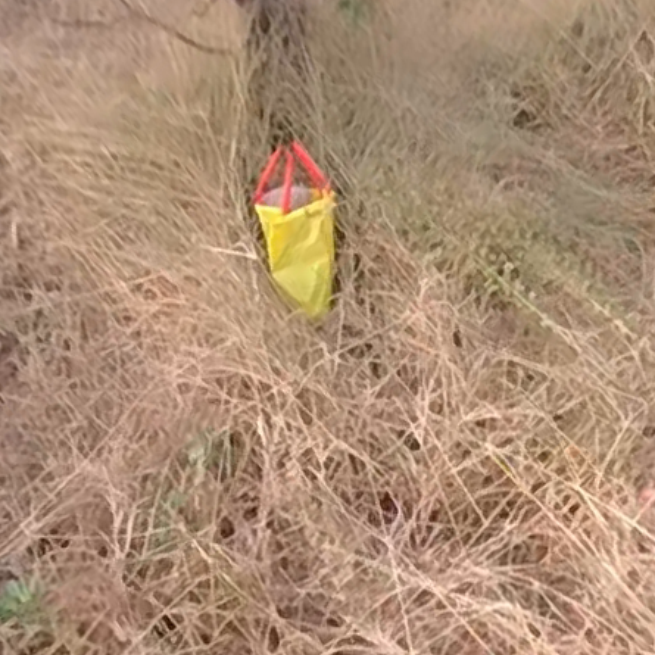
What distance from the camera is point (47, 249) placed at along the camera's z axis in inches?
64.19

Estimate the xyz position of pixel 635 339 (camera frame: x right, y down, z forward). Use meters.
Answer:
(0.465, 0.018, 1.285)

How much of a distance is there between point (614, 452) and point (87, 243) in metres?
0.988

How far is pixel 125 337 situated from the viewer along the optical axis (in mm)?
1464

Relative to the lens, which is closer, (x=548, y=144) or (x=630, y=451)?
(x=630, y=451)

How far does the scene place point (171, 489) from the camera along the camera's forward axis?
3.722ft

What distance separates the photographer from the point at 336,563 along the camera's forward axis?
1.027 metres

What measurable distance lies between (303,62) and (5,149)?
2.202ft

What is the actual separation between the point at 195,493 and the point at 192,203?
654mm

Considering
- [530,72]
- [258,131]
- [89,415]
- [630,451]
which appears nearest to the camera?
[630,451]

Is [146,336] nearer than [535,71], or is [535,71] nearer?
[146,336]

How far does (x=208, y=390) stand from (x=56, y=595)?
0.334 m

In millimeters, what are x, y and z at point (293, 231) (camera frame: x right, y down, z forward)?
(-62, -176, 1587)

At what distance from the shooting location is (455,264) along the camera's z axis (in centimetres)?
144.4

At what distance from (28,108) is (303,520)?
54.48 inches

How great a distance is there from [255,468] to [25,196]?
1.038 m

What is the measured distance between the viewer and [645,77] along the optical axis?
203.1cm

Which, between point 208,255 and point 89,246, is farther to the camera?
point 89,246

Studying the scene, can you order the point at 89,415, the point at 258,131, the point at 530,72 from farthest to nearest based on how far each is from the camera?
the point at 530,72 → the point at 258,131 → the point at 89,415

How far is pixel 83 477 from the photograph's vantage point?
3.818 feet

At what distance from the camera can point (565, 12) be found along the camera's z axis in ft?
7.509

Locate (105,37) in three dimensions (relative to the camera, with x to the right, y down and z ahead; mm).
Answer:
(-477, -623, 1857)

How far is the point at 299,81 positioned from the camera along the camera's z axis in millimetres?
1780
